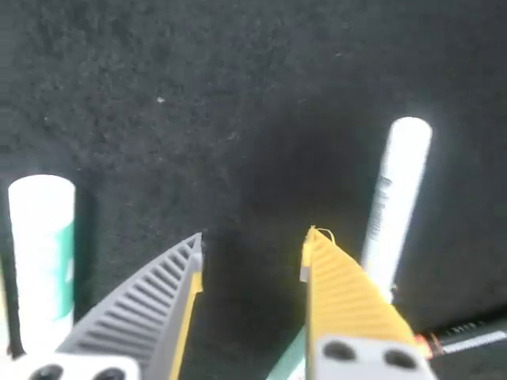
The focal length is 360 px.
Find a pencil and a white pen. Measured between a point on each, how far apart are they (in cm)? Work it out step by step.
Pencil: at (468, 338), depth ~ 16.8 cm
White pen: at (400, 198), depth ~ 13.8 cm
Offset across the image ~ 8.1 cm
Depth offset = 16.8 - 13.8 = 3.0 cm
Total distance = sqrt(offset across the image**2 + depth offset**2) = sqrt(8.1**2 + 3.0**2) = 8.6 cm
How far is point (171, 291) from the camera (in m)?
0.098
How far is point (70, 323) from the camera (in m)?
0.159
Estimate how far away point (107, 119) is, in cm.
13.0
